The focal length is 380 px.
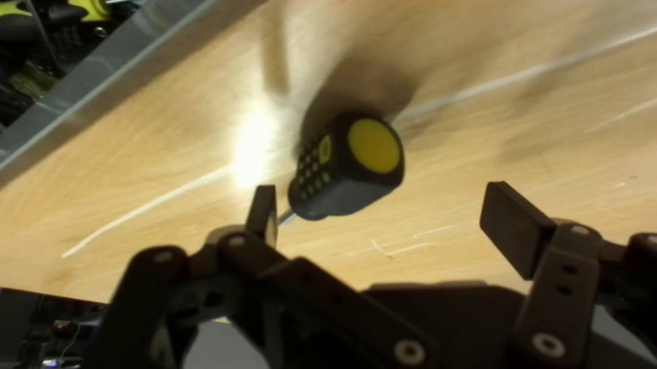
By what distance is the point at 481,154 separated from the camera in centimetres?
18.9

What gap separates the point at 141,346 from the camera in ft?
0.242

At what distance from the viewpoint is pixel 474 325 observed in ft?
0.270

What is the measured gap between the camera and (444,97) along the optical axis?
153mm

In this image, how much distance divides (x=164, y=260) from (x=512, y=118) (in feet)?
0.490

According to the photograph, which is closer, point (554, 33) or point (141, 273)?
point (141, 273)

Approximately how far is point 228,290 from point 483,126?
0.130 m

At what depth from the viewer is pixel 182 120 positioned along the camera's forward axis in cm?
16.0

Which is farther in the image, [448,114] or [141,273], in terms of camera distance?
[448,114]

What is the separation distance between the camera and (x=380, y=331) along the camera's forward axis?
0.072 meters

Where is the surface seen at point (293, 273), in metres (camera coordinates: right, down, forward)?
(-0.009, 0.021, 0.089)

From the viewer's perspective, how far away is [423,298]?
0.090 meters

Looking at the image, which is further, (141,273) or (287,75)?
(287,75)

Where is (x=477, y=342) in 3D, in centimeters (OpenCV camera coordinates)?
(3.0, 3.2, 7.8)

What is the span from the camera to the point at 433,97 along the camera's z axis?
0.153 meters

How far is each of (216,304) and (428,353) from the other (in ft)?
0.208

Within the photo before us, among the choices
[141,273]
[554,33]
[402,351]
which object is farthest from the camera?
[554,33]

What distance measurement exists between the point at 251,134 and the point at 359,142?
0.176 feet

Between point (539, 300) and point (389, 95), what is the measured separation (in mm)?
95

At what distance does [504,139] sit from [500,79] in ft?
0.136

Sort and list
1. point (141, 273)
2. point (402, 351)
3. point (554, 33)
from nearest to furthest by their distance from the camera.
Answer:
point (402, 351), point (141, 273), point (554, 33)

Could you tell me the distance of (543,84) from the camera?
14.9 centimetres

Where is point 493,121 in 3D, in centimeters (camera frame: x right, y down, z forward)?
(7.2, -2.9, 16.7)
